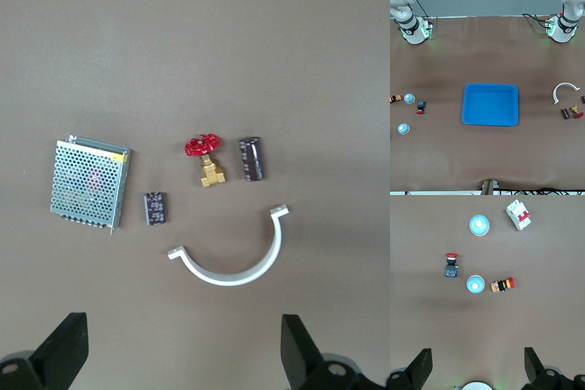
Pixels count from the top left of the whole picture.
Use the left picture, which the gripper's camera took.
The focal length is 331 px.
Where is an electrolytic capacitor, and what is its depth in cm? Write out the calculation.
Position in the image: (252, 159)
Opposite edges: (248, 138), (254, 180)
Span in pixels = sqrt((254 - 248)^2 + (180 - 138)^2) = 42 px
Physical span: about 6.1 cm
Depth = focal length * physical span / span in pixels = 331 * 6.1 / 42 = 48.1 cm
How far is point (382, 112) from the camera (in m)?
0.470
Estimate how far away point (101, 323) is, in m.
0.588
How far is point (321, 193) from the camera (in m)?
0.505
